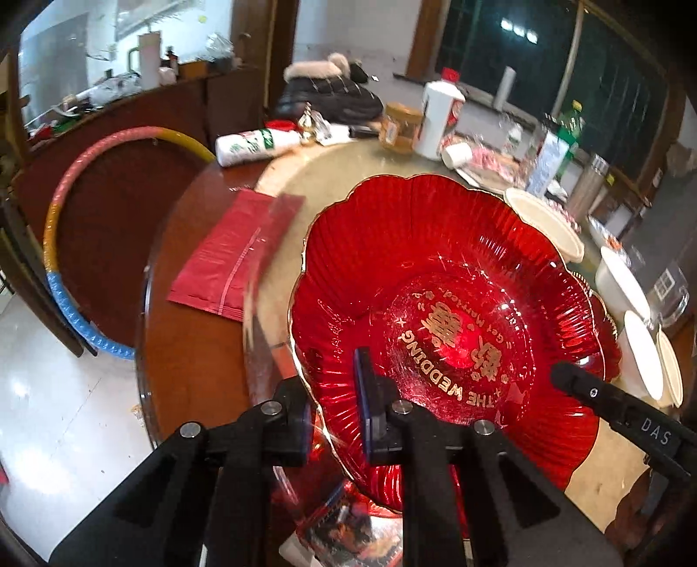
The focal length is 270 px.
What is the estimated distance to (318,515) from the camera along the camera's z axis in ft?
0.361

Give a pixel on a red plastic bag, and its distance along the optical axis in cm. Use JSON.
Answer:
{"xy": [235, 257], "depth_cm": 23.6}

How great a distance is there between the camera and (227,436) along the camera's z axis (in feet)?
0.216

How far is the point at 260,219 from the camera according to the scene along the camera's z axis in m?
0.276

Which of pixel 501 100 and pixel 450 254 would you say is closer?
pixel 450 254

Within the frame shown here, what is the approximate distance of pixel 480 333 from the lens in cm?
15.7

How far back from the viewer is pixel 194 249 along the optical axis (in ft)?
0.853

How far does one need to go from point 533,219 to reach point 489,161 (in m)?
0.215

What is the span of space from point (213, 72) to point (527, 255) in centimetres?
135.3

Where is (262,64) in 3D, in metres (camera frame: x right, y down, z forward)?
(-0.406, -1.218, 1.068)

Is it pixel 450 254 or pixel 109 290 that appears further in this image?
pixel 109 290

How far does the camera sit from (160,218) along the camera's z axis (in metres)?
0.915

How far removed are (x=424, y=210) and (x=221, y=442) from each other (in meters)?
0.171

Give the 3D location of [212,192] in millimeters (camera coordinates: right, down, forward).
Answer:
(-173, -131, 334)

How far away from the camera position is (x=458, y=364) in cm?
14.3

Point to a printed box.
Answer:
[344,528]

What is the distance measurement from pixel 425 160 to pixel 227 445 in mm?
543

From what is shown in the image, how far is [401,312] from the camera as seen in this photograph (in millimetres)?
157

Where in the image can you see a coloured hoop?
(65, 218)

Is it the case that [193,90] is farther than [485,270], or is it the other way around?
[193,90]
